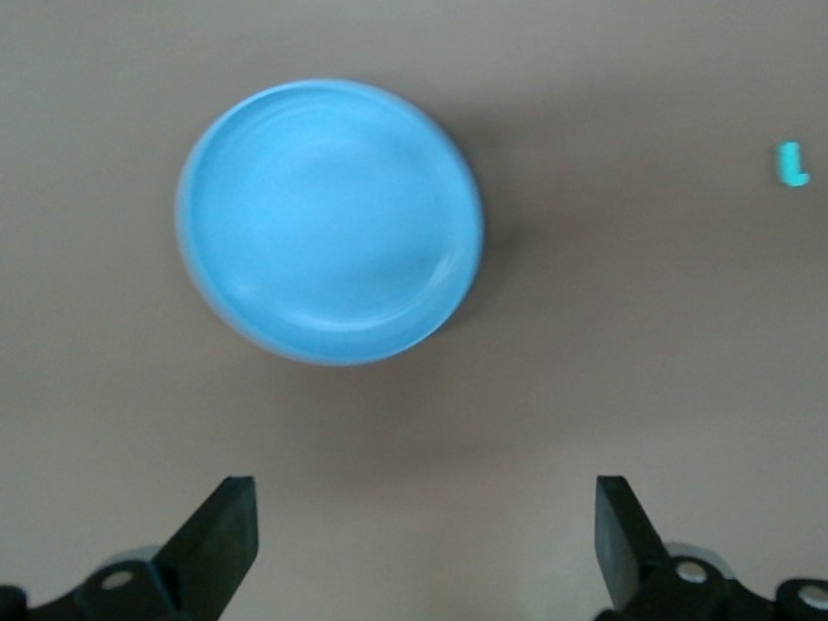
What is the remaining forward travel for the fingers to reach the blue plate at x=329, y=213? about 24.0cm
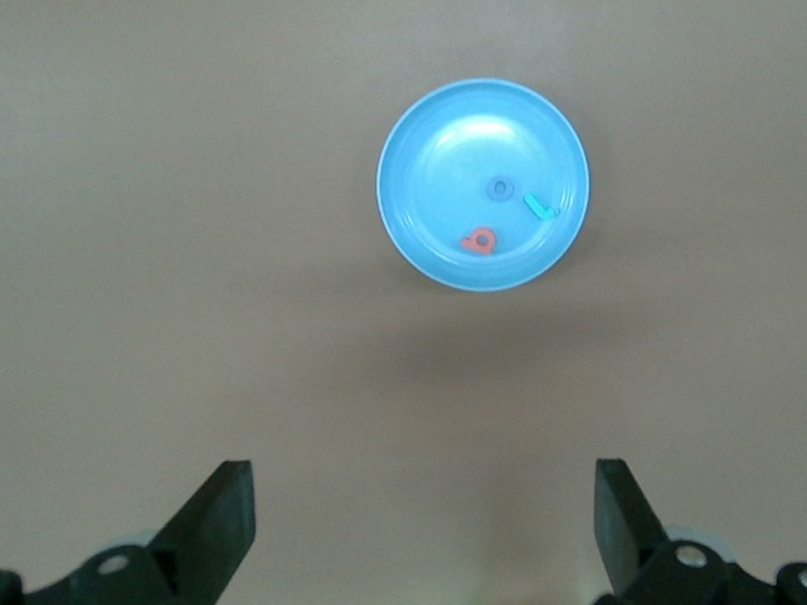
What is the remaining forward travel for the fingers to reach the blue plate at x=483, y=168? about 39.8cm
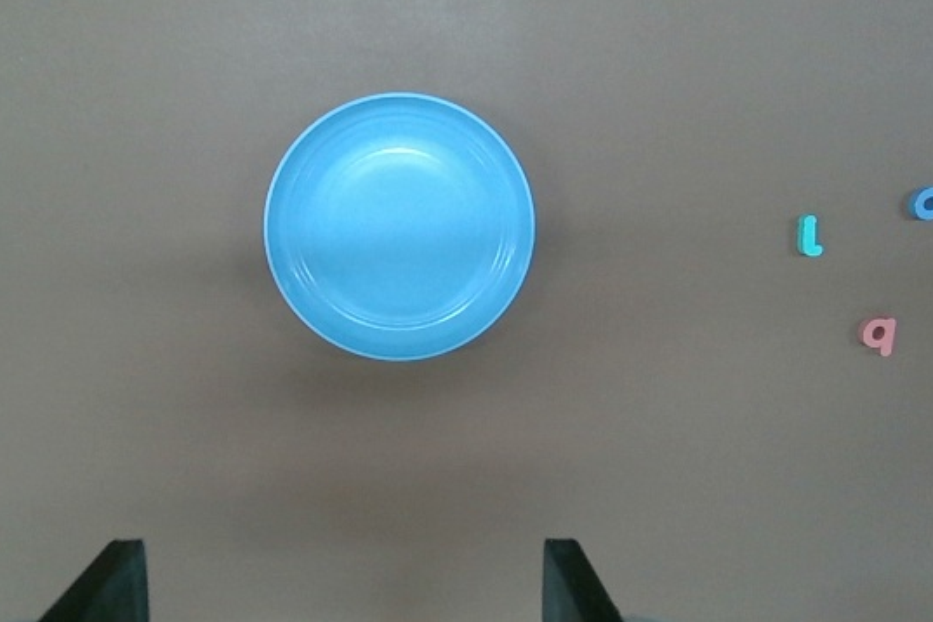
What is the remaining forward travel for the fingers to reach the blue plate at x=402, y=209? about 35.0cm
